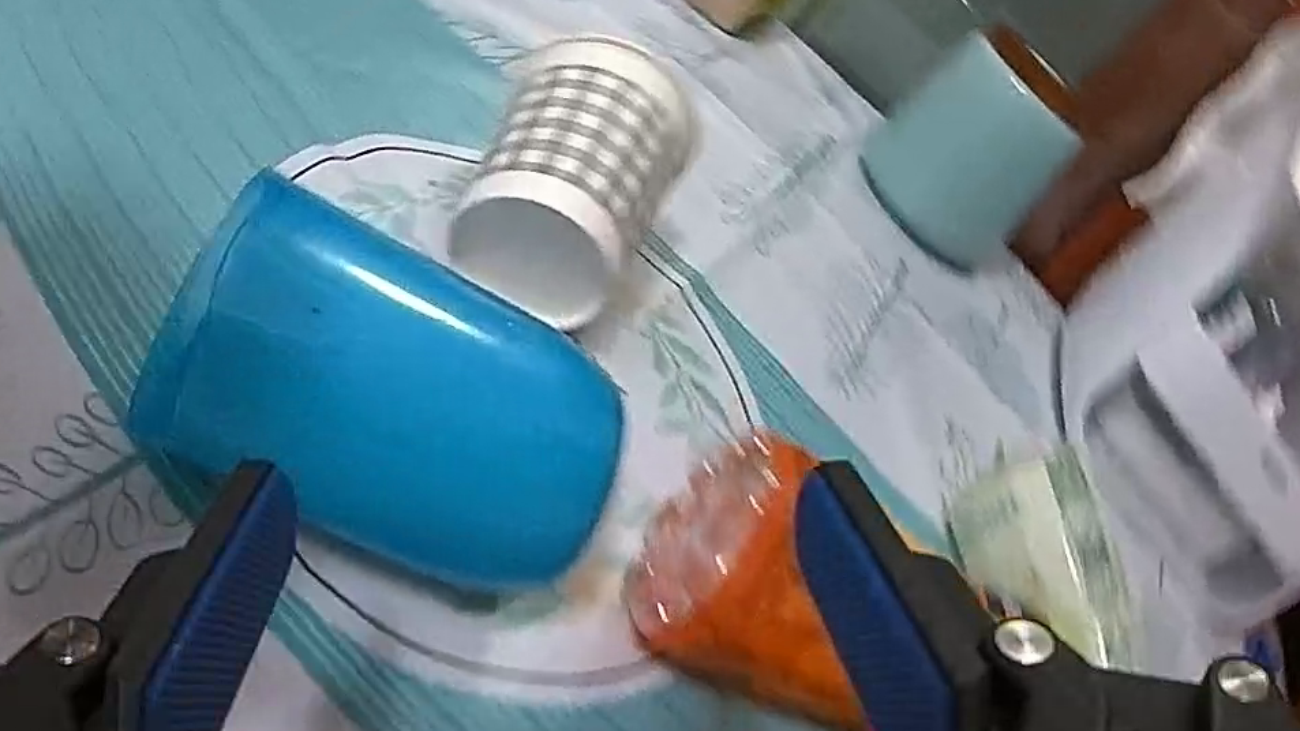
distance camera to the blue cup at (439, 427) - 166 millimetres
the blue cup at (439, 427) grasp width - 63 millimetres
